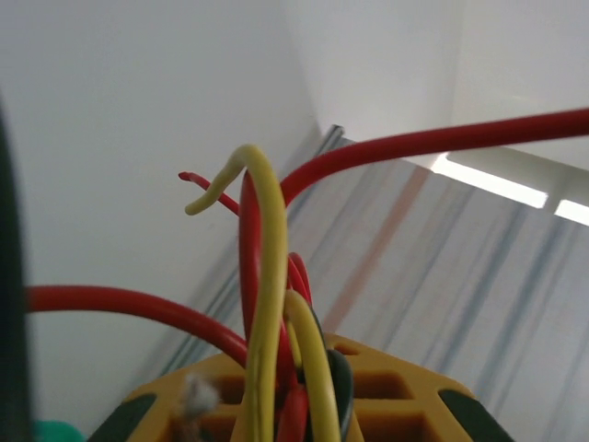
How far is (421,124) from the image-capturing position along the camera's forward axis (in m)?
1.730

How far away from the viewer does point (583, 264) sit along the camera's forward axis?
68.5 centimetres

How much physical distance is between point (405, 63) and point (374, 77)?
0.815ft

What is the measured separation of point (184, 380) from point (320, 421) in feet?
0.092

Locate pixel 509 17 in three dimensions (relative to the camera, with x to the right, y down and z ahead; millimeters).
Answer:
(923, -847, 1498)

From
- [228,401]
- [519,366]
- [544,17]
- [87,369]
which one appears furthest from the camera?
[544,17]

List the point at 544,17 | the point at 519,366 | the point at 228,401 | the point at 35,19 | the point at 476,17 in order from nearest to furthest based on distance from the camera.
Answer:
the point at 228,401
the point at 35,19
the point at 519,366
the point at 544,17
the point at 476,17

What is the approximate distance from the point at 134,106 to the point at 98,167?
11.1 centimetres

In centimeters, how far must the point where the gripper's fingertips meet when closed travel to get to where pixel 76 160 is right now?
54.1

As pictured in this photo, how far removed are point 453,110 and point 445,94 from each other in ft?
0.870

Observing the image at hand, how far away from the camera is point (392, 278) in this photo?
2.550ft

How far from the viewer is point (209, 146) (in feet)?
2.364

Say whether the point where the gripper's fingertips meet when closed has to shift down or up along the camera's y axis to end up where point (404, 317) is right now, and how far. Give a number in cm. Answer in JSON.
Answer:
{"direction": "down", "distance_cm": 16.8}

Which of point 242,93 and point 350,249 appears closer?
point 242,93

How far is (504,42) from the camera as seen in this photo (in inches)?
62.53

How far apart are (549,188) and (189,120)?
2.246 m

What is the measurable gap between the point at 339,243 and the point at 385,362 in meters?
0.780

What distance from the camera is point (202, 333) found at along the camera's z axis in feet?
0.261

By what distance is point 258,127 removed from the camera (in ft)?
2.676

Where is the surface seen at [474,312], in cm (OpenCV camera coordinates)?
(36.2, 18.5, 70.3)

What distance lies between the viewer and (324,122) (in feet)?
3.419

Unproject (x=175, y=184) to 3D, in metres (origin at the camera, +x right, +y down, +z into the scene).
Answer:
(-0.222, -0.065, 0.688)

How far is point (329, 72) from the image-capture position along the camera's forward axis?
3.128 ft

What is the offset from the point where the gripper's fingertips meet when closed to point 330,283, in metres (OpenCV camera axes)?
(0.090, 0.111, 0.717)

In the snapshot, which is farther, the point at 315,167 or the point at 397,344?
the point at 397,344

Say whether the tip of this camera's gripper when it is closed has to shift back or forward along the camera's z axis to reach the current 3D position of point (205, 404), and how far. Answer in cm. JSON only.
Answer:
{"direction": "back", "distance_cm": 2.9}

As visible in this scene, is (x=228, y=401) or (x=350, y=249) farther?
(x=350, y=249)
